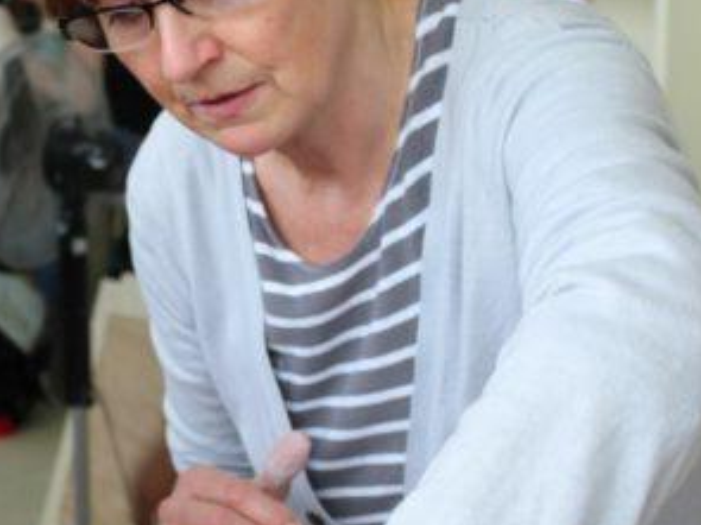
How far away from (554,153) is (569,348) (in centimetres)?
24

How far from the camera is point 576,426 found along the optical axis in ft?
3.27

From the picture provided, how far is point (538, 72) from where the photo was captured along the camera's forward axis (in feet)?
4.27

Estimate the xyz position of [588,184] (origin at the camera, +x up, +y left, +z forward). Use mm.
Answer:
(45, -136, 1189)

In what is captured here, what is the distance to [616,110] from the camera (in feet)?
4.11

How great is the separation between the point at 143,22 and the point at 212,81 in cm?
6

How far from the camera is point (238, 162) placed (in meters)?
1.47

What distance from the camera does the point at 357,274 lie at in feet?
4.59

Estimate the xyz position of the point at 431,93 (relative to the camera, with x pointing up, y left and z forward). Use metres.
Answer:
(0.11, -0.05, 1.38)

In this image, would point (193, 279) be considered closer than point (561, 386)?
No

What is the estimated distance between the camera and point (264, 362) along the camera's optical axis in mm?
1464

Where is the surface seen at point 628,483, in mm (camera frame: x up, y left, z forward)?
(-109, -136, 1004)

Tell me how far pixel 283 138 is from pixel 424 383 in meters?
0.21

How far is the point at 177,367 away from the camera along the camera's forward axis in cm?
157

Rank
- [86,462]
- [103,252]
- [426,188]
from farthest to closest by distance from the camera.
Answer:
[103,252]
[86,462]
[426,188]

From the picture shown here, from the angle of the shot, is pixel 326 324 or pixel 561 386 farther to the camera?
pixel 326 324

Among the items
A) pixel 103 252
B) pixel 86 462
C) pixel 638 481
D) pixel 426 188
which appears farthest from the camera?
pixel 103 252

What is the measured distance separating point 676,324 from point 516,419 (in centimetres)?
10

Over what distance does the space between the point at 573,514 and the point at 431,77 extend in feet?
1.54

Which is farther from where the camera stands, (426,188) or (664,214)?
(426,188)

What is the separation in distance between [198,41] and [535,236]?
239 millimetres

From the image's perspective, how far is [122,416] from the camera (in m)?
4.41

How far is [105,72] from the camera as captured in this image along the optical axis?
4714 millimetres
